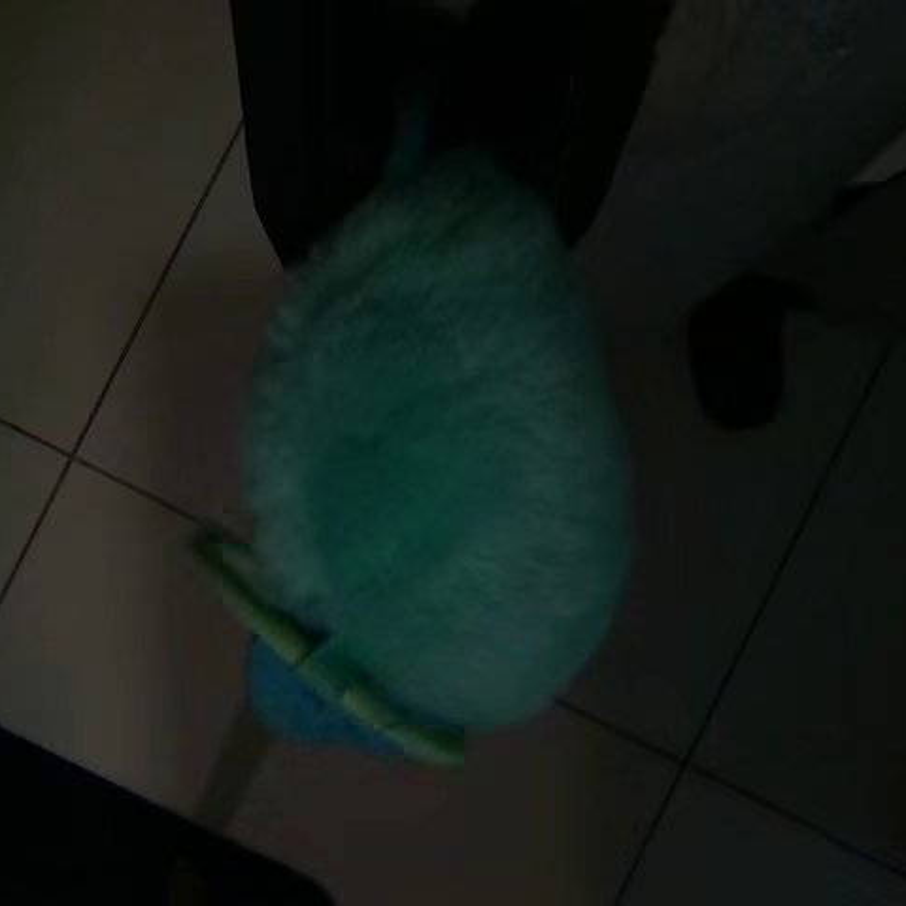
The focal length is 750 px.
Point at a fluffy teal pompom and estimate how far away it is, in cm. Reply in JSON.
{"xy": [438, 472], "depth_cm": 7.0}
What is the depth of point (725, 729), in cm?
67.3
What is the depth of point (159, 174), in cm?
67.9
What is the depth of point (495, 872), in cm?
68.5
